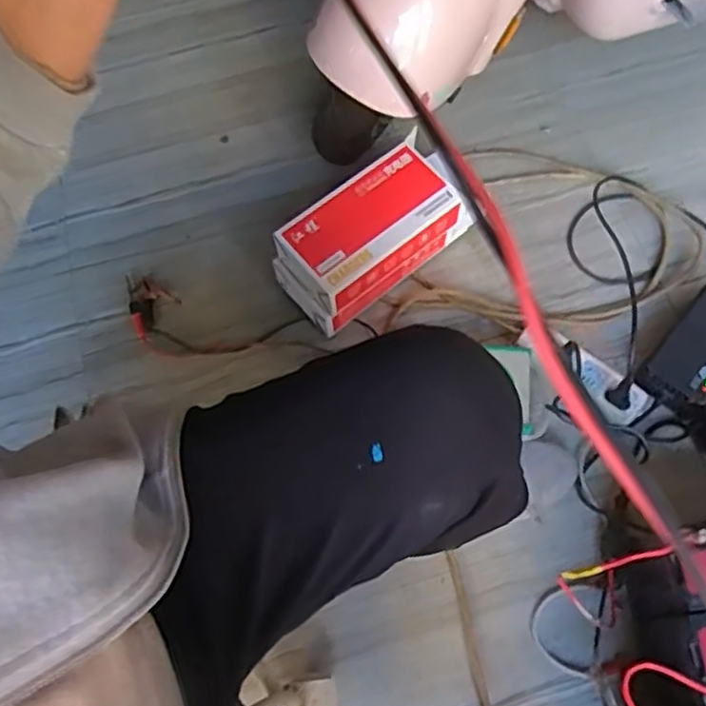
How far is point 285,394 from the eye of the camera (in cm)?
41.3

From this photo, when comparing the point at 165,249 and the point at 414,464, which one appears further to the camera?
the point at 165,249

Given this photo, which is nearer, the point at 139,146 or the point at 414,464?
the point at 414,464

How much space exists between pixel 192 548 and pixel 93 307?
643mm

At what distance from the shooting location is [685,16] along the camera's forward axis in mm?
826

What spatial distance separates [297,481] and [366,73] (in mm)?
543

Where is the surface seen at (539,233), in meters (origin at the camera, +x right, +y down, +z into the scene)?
(0.261, -0.167, 0.944)

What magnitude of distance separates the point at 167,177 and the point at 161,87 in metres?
0.167

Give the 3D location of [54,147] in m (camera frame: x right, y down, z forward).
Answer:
(-0.151, -0.104, 0.344)

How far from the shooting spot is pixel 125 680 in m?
0.273

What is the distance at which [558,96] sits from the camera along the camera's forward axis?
1028 millimetres

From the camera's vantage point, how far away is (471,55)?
2.665ft

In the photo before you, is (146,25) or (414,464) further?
(146,25)

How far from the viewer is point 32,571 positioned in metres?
0.240

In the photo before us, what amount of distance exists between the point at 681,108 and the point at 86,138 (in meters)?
0.902

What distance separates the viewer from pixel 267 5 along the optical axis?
1109 millimetres

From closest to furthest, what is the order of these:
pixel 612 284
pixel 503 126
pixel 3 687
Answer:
pixel 3 687, pixel 612 284, pixel 503 126

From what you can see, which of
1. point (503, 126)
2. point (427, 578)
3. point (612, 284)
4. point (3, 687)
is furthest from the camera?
point (503, 126)

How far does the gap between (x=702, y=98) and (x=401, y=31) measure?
1.871 feet

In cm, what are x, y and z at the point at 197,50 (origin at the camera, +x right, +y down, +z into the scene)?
(-24.7, -48.1, 107.9)

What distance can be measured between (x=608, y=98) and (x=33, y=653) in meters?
1.045

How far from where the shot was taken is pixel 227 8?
1.091 metres

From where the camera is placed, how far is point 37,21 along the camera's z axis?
30.7 cm
